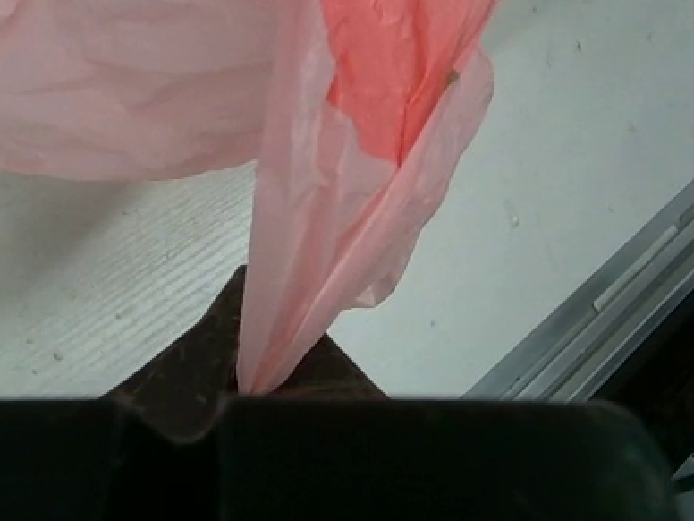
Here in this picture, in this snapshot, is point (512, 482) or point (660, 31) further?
point (660, 31)

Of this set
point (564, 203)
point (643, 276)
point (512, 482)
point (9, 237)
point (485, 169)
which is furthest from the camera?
point (643, 276)

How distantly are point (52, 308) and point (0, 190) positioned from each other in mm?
48

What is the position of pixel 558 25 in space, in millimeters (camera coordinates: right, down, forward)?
(107, -119, 355)

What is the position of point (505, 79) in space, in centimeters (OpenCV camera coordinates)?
(7.7, -8.8, 34.4)

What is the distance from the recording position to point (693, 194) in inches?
16.37

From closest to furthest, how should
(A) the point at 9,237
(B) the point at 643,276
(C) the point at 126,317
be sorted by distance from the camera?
(A) the point at 9,237 < (C) the point at 126,317 < (B) the point at 643,276

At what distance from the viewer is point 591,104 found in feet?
1.215

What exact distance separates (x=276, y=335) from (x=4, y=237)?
184 mm

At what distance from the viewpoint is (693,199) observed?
0.417 m

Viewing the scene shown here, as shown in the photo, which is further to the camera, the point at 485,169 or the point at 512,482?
the point at 485,169

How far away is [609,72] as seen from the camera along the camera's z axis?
1.225 feet

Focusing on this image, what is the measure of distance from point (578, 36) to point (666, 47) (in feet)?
0.211

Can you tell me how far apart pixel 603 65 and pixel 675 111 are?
0.059 metres

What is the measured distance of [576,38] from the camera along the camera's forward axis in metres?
0.362

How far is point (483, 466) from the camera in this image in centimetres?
3.4

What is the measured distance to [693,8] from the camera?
0.398 metres

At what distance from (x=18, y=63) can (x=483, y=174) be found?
8.42 inches

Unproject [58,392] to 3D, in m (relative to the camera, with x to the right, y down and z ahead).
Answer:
(-0.110, 0.050, 0.264)

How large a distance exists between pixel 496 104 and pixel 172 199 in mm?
165

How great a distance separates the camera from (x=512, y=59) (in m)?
0.344

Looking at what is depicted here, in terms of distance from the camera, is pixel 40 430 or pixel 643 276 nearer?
pixel 40 430

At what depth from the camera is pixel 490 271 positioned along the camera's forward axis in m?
0.351
